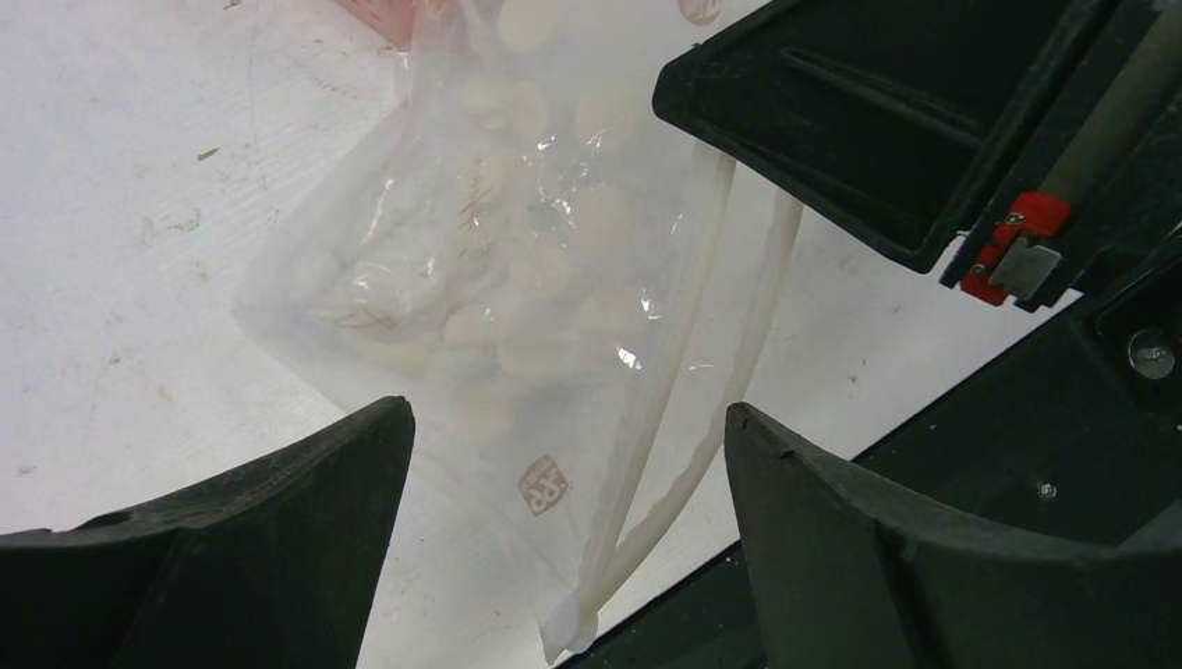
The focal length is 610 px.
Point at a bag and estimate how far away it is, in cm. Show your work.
Position in the image: (478, 279)
Edges: (361, 144), (744, 388)
Size in pixels = √((744 - 361)² + (388 - 144)²) = 454 px
True size ≈ 25.9 cm
Depth = focal length × true size / size in pixels = 610 × 25.9 / 454 = 34.8 cm
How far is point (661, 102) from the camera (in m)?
0.147
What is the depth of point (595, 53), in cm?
35.6
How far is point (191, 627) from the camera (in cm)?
6.8
